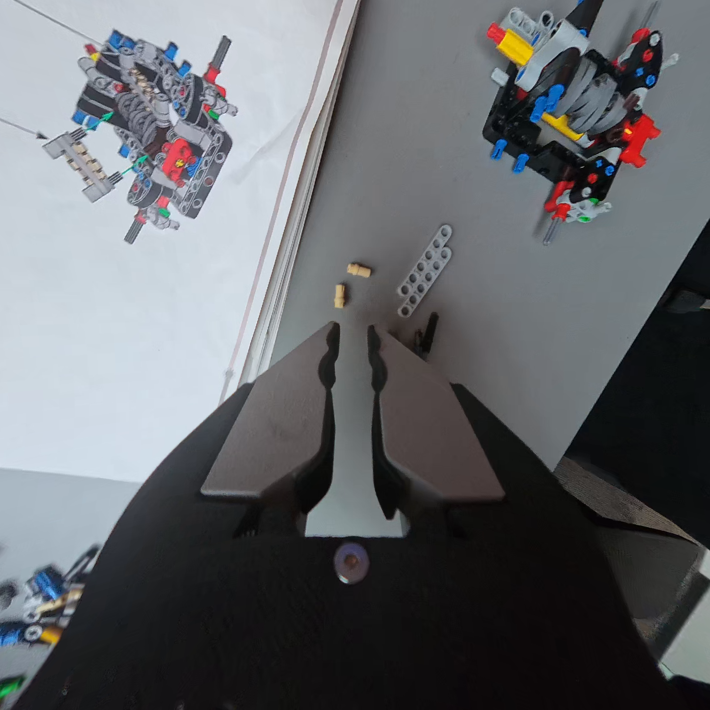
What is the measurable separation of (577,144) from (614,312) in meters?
0.12

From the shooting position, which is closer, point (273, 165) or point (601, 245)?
point (273, 165)

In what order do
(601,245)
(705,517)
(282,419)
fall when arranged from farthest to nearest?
(705,517)
(601,245)
(282,419)

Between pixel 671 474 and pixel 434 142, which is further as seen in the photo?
pixel 671 474

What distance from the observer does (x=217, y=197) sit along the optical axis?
136 mm

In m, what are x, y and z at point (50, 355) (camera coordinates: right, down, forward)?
(-0.140, 0.000, 0.137)

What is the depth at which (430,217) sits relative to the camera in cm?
17.0

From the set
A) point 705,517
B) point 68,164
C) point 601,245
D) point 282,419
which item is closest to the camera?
point 282,419

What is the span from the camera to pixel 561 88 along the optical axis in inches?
5.23

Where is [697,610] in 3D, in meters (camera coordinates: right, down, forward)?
(1.782, 1.329, 1.551)

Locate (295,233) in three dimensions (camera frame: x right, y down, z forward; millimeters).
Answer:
(-30, -60, 148)

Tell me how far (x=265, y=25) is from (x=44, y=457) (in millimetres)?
218

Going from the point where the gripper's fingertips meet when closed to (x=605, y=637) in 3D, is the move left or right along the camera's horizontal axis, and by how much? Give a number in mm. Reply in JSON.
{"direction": "right", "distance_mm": 38}

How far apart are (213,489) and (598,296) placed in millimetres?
258

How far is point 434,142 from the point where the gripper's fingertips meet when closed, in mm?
111

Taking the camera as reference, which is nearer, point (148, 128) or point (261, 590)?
point (261, 590)

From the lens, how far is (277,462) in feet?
0.23

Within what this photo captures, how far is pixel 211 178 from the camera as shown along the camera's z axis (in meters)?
0.13

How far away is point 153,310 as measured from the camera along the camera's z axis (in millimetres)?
142

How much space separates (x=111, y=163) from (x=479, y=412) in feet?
0.57

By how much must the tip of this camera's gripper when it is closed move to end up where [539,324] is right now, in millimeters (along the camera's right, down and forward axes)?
(126, -6, 50)

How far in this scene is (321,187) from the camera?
6.04 inches

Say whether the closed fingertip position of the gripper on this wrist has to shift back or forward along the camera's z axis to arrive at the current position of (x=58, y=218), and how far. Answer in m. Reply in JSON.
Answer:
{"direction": "back", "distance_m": 0.026}

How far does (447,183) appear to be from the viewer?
16.9 centimetres

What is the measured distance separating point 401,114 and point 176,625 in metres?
0.21

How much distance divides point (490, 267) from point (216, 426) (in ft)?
0.58

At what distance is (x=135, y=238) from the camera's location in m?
0.13
